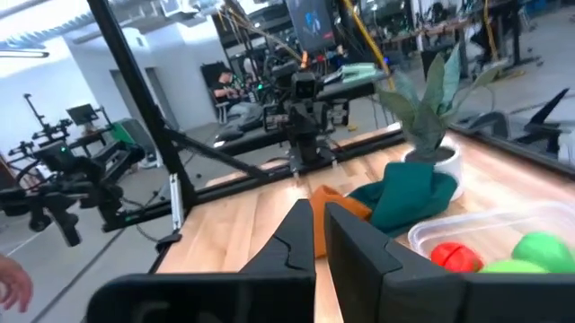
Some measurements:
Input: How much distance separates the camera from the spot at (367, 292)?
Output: Maybe 6.5 centimetres.
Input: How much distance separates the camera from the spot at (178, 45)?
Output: Maybe 478.4 centimetres.
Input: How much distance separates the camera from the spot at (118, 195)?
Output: Maybe 85.7 centimetres.
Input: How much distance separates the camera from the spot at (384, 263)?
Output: Maybe 6.3 centimetres.
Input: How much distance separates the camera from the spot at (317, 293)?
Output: Maybe 3.7 centimetres.
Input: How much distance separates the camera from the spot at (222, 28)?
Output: Maybe 465.7 centimetres.
